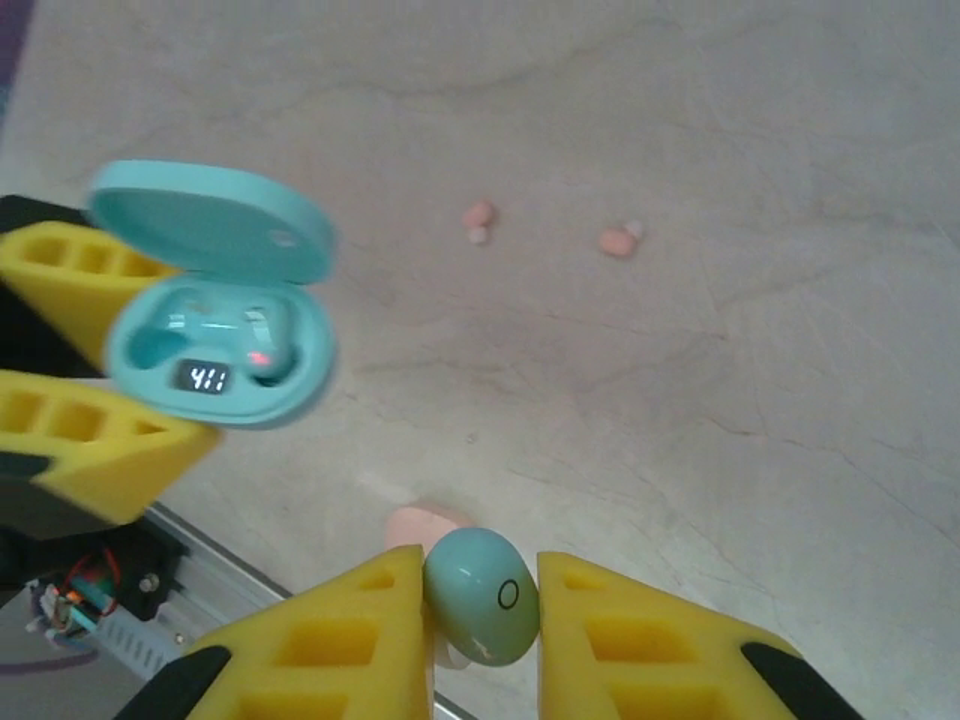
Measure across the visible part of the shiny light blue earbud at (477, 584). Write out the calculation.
Physical size ~ 2.0 cm
Endpoints: (456, 530), (508, 664)
Size in the image = sqrt((508 - 456)**2 + (664 - 530)**2) = 144 px
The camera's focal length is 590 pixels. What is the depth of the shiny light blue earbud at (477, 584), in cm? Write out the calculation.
Distance = focal length * physical size / size in the image = 590 * 2.0 / 144 = 8.2 cm
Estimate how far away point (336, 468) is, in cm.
41.0
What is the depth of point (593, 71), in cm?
35.2
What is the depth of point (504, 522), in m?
0.369
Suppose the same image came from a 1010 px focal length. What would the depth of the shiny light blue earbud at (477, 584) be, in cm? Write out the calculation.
Distance = focal length * physical size / size in the image = 1010 * 2.0 / 144 = 14.0 cm
